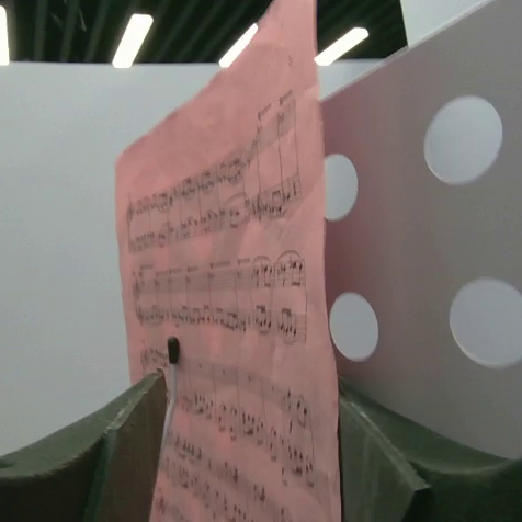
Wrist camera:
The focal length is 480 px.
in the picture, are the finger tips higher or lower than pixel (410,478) higher
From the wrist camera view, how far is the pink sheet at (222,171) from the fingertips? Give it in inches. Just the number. 2.8
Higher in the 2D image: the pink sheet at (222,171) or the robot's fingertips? the pink sheet at (222,171)
